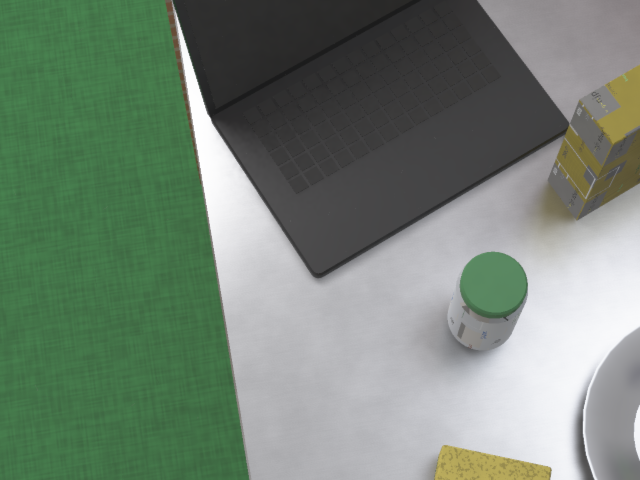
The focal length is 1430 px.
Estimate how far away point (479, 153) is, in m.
1.53
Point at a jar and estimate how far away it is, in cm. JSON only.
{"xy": [487, 300], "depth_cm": 135.7}
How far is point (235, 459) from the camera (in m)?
2.21
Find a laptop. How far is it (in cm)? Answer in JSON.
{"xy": [363, 110], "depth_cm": 154.5}
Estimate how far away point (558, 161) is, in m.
1.47
